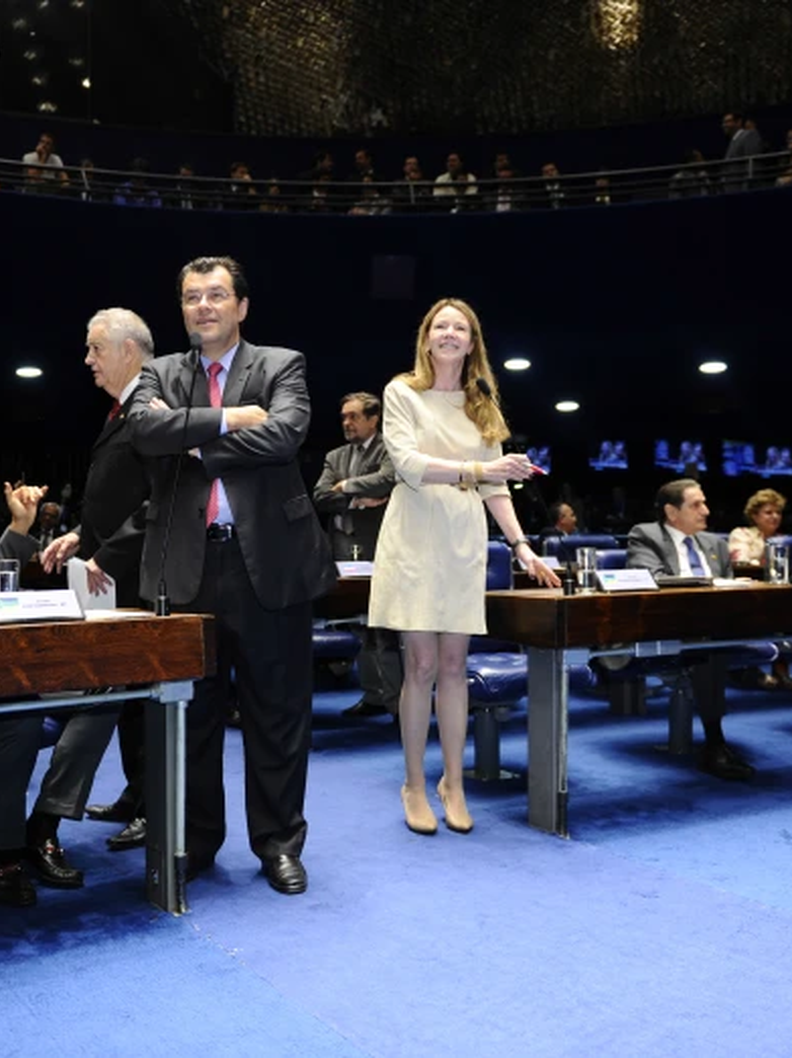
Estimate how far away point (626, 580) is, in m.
3.16
